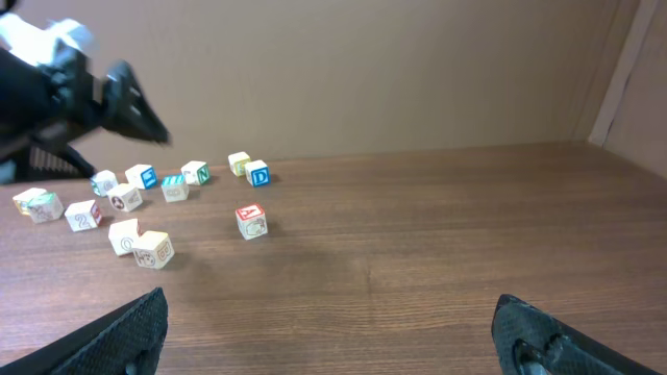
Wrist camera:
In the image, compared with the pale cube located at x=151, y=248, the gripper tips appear lower.
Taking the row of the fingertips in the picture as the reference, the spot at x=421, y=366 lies below it.
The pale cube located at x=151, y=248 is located 0.34 m from the end effector's fingertips.
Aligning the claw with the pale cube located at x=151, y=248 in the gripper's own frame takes 0.20 m left and 0.15 m down.
